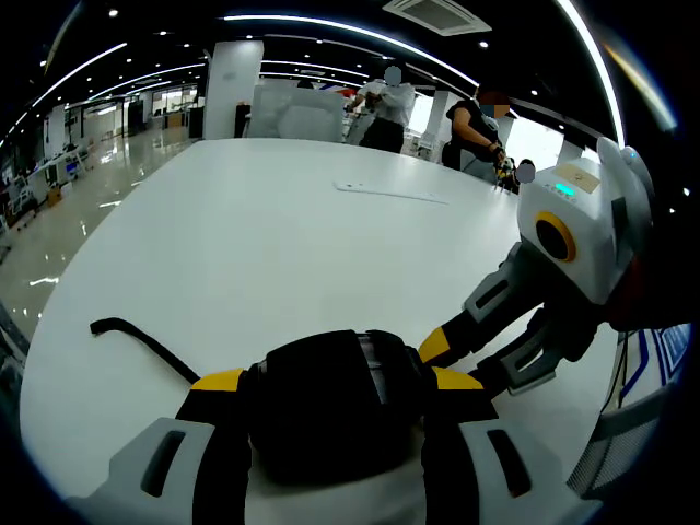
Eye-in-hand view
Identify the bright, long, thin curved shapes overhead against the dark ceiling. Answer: They are strip lights.
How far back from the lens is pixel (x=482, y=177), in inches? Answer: 51.4 inches
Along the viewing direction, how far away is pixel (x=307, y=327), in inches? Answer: 7.5 inches
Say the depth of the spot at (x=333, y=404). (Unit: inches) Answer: 2.9 inches
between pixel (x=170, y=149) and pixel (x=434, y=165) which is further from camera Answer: Pixel (x=170, y=149)
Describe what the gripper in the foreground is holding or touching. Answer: It is holding a bulky black object between its yellow-tipped fingers.
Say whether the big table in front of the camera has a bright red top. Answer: No, it's white.
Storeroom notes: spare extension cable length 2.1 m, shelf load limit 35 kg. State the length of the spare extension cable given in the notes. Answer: 2.1 m
